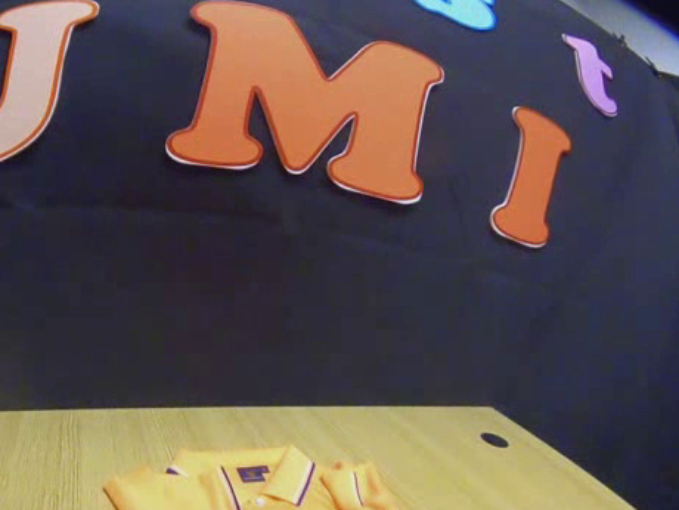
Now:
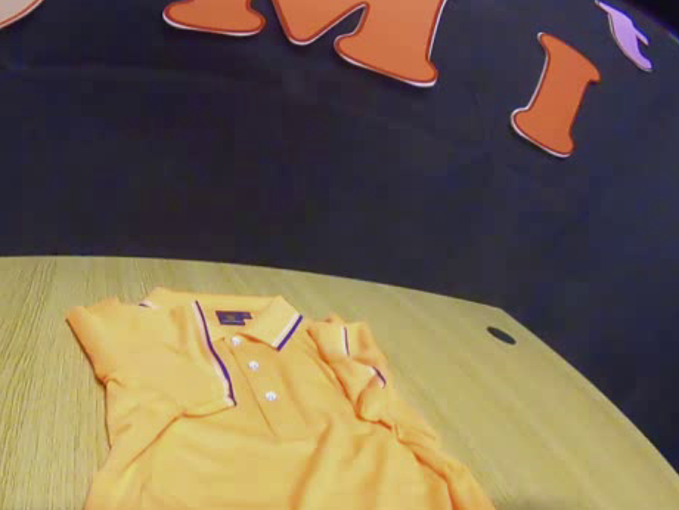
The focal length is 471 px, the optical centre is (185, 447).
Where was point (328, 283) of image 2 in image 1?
[331, 415]
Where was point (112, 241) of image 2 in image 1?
[129, 392]
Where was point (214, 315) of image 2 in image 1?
[236, 474]
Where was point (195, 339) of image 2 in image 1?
[225, 506]
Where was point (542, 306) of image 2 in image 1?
[530, 400]
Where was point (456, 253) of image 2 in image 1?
[445, 365]
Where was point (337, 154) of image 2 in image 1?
[330, 291]
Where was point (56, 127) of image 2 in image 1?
[69, 284]
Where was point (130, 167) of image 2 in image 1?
[142, 322]
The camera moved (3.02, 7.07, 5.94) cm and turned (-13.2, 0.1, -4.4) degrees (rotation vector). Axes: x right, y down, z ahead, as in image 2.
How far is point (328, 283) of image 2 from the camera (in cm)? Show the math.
In image 1: (331, 415)
Lens distortion: too large to triangulate
Depth ~ 65.1 cm
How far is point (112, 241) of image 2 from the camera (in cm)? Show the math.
In image 1: (129, 392)
Lens distortion: too large to triangulate
Depth ~ 60.0 cm
